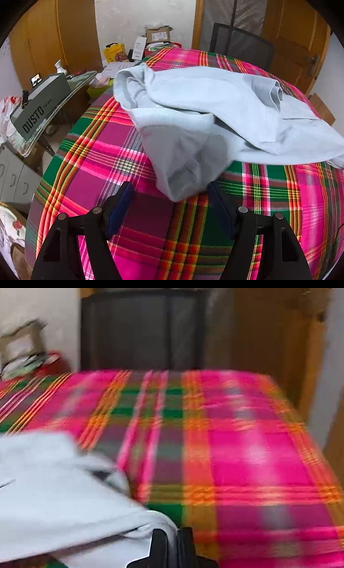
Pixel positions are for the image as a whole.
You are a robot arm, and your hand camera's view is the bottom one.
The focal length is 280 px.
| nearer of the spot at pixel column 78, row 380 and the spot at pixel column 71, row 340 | the spot at pixel column 78, row 380 |
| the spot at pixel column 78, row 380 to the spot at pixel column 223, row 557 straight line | 463 mm |
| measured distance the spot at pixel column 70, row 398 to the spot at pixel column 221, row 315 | 1349 mm |
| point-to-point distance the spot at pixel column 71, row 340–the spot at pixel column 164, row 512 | 1260 mm |
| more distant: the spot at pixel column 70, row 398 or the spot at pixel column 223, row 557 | the spot at pixel column 70, row 398 |
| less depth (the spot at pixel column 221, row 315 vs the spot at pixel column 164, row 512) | the spot at pixel column 164, row 512 |
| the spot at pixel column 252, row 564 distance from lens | 192 mm |
